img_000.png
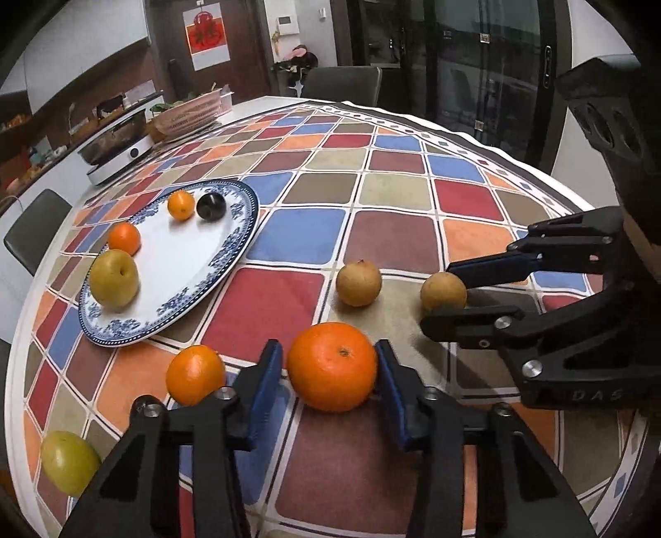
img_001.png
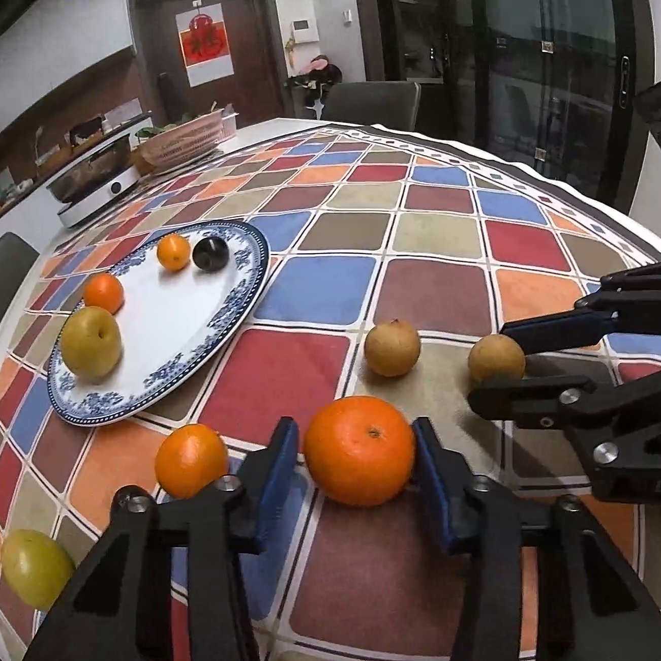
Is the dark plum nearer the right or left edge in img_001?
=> left
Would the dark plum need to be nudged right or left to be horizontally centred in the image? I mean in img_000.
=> right
